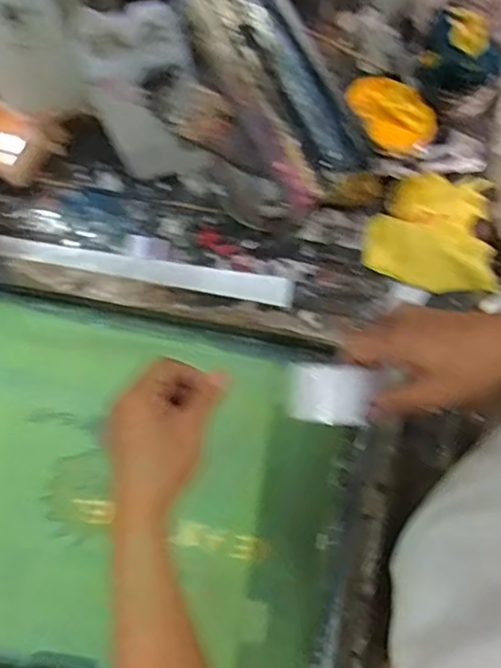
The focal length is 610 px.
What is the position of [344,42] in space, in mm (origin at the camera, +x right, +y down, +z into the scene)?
(115, -355, 752)

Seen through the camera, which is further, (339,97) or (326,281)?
(326,281)

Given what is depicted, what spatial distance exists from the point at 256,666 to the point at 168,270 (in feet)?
1.445

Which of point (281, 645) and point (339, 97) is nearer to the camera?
point (339, 97)

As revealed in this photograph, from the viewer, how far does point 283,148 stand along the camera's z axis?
1.752ft

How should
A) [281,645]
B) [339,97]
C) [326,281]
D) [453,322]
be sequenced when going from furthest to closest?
1. [326,281]
2. [281,645]
3. [339,97]
4. [453,322]

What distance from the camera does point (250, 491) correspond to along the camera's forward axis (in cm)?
66.8

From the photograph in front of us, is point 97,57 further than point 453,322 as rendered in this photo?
Yes

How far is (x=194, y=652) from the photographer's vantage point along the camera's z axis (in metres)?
0.393

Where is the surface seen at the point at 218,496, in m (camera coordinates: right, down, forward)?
(-0.034, 0.177, 0.665)

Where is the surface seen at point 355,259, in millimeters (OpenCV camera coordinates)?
(124, -88, 722)

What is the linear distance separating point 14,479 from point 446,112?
0.651m

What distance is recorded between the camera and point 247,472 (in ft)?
2.200

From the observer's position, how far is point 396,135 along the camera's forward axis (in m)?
0.698

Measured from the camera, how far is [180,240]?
28.59 inches

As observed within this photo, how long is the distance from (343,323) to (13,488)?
0.401 m

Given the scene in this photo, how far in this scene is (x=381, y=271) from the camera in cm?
71.9

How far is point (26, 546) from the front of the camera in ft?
2.175

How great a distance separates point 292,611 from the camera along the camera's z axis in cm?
64.3

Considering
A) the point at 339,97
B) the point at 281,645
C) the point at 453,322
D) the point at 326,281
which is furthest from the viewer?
the point at 326,281

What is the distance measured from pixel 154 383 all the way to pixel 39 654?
366 mm

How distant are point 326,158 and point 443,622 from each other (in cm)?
36.6

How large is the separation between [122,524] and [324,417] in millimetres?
182
